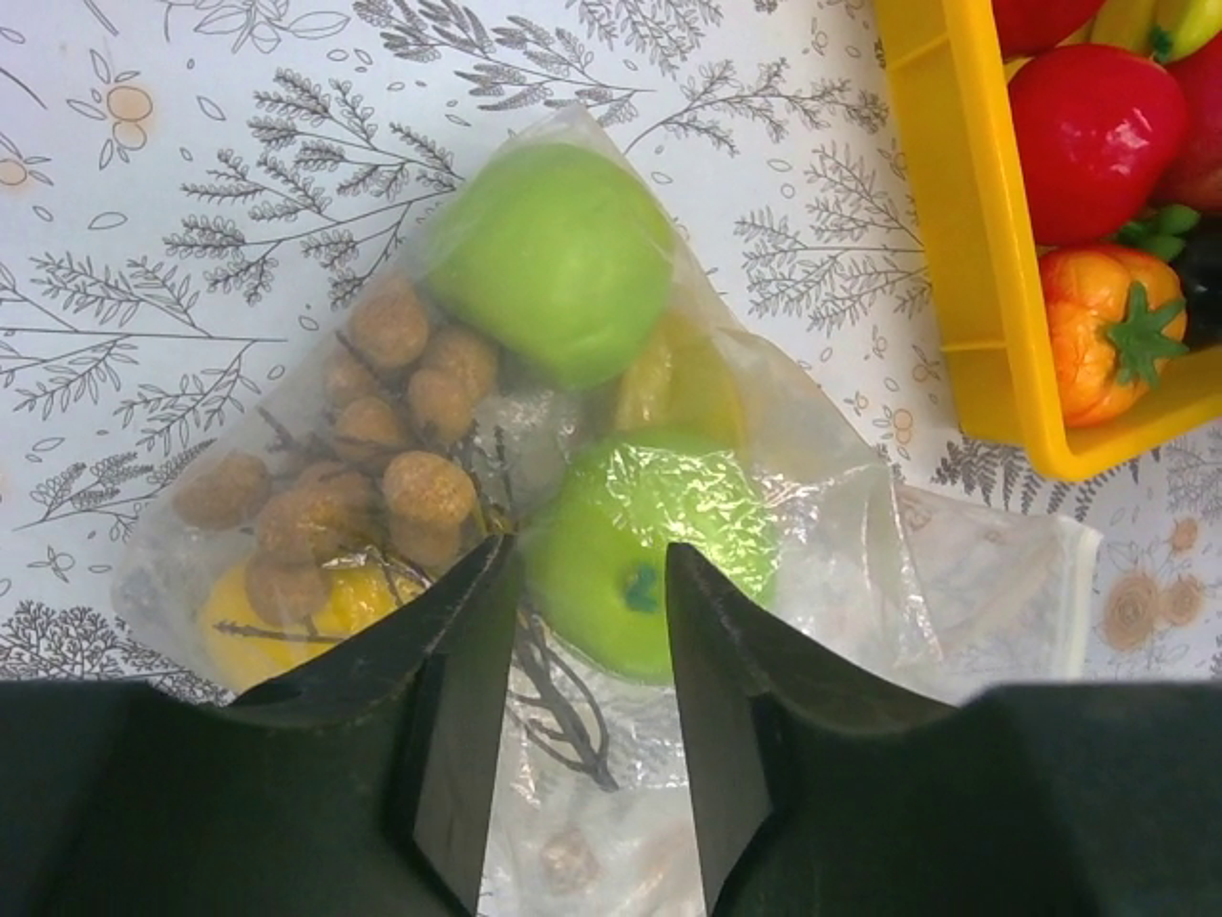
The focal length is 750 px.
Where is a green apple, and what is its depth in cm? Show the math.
Position in the image: (548, 253)
Endpoints: (462, 191), (656, 320)
Size in pixels = √((656 - 462)² + (320 - 191)²) = 233 px
Actual size ≈ 6.9 cm
Depth = focal length × actual size / size in pixels = 750 × 6.9 / 233 = 22.2 cm
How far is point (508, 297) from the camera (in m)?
0.218
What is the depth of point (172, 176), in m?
0.249
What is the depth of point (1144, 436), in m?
0.317
